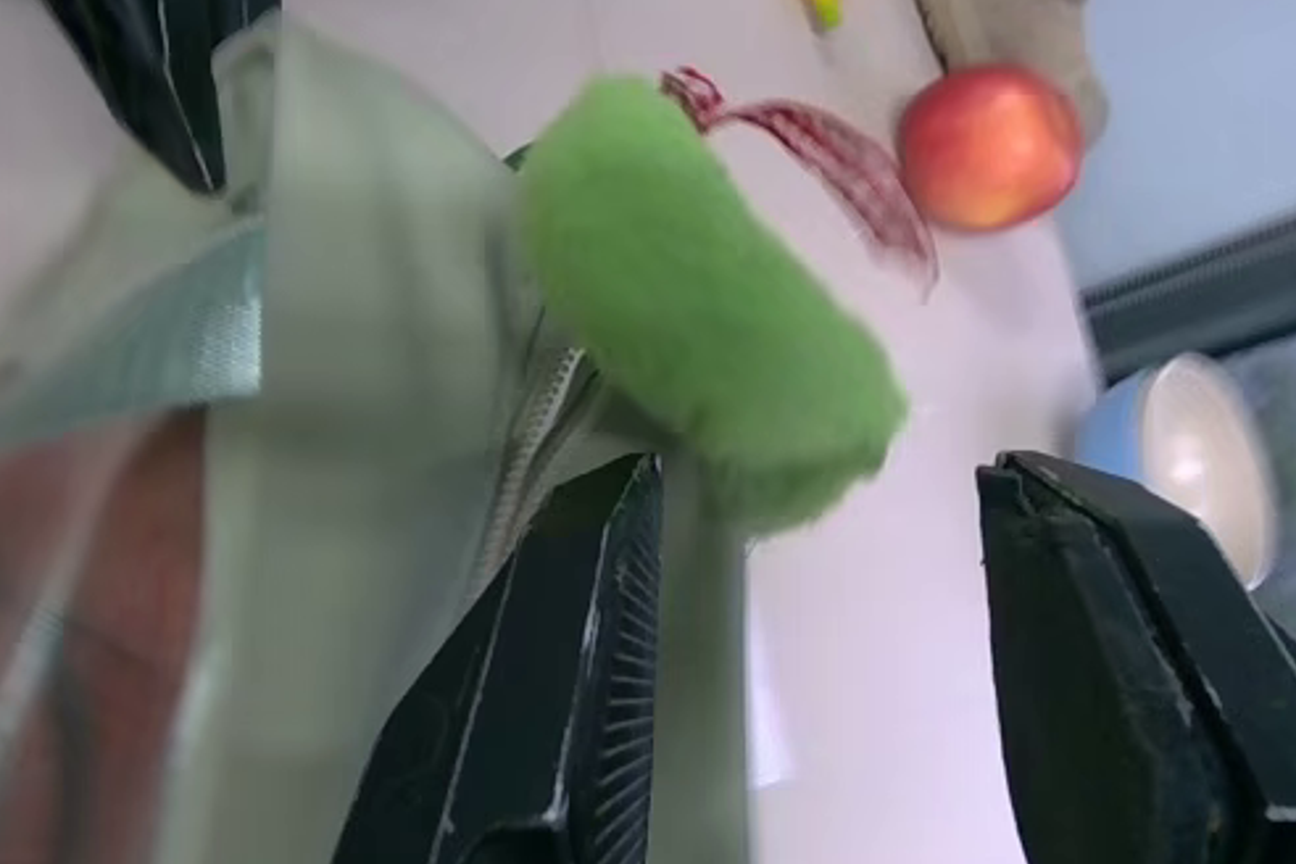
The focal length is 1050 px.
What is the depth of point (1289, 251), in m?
0.633
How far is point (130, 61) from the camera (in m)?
0.139
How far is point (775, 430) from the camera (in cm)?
10.6
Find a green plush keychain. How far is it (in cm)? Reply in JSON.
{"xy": [694, 309], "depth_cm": 10.8}
